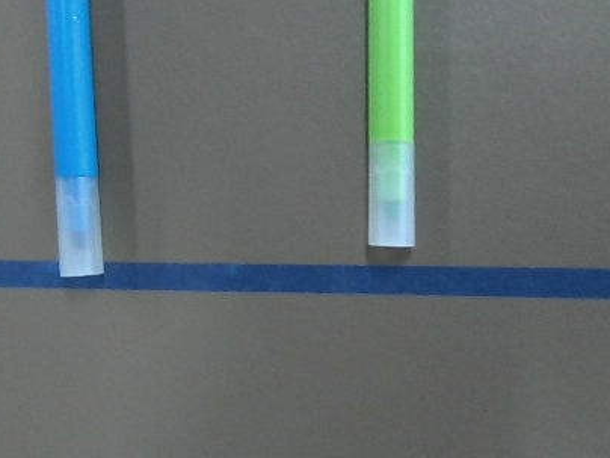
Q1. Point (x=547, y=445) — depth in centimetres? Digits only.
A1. 23.8

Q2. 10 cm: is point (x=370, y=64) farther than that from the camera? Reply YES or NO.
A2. YES

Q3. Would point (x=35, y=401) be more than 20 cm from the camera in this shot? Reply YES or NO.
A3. YES

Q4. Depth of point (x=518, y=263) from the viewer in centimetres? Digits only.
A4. 24.0

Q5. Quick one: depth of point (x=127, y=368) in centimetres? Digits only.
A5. 25.7

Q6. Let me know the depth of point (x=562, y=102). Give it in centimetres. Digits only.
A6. 23.8

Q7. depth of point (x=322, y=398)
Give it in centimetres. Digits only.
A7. 24.8

